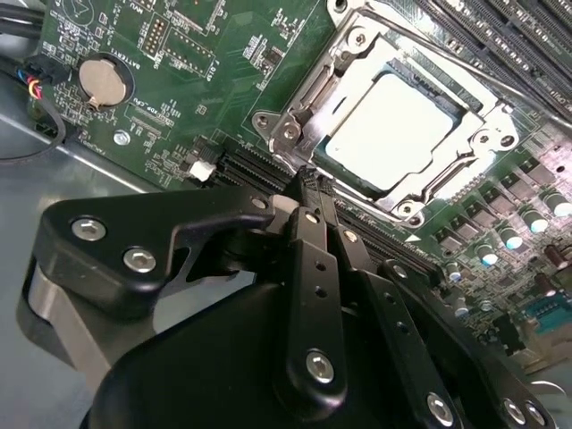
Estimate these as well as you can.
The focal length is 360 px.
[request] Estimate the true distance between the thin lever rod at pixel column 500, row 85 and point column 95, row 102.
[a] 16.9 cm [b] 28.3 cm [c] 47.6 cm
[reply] a
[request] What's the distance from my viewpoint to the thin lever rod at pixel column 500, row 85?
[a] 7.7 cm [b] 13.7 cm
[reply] b
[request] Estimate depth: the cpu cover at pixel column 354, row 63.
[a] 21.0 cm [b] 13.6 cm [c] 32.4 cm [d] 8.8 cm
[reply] b
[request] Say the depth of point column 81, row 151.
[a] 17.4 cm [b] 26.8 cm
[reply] a
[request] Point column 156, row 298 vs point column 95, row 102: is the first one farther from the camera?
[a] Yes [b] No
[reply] b
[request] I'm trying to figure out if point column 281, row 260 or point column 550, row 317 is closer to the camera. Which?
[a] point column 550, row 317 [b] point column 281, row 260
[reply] b
